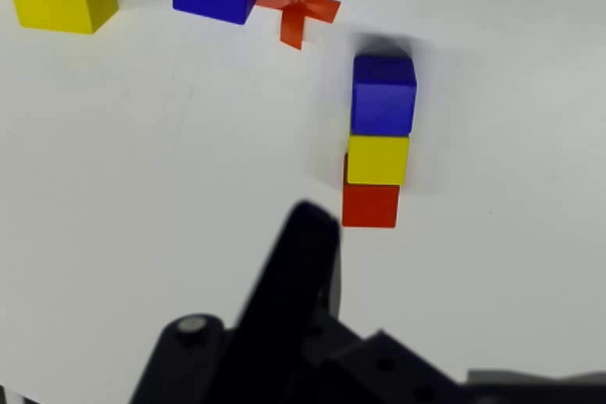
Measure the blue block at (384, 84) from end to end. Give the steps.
True span ≈ 6.5 cm
Edges: (382, 135), (386, 56)
Span in pixels = √((386 - 382)² + (135 - 56)²) = 79 px
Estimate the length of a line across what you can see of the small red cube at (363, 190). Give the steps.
True span ≈ 5.0 cm
Edges: (342, 190), (399, 192)
Span in pixels = √((399 - 342)² + (192 - 190)²) = 57 px
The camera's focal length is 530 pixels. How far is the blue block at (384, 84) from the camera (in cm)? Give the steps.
Distance from the camera = focal length × true span / span in pixels = 530 × 6.5 / 79 = 43.6 cm
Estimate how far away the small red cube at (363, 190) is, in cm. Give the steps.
Distance from the camera = focal length × true span / span in pixels = 530 × 5.0 / 57 = 46.5 cm
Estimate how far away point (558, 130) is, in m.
0.497
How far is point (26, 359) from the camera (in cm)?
68.0
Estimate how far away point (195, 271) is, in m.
0.593
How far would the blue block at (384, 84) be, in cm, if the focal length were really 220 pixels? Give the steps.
Distance from the camera = focal length × true span / span in pixels = 220 × 6.5 / 79 = 18.1 cm
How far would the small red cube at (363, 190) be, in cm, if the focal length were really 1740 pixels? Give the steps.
Distance from the camera = focal length × true span / span in pixels = 1740 × 5.0 / 57 = 152.6 cm
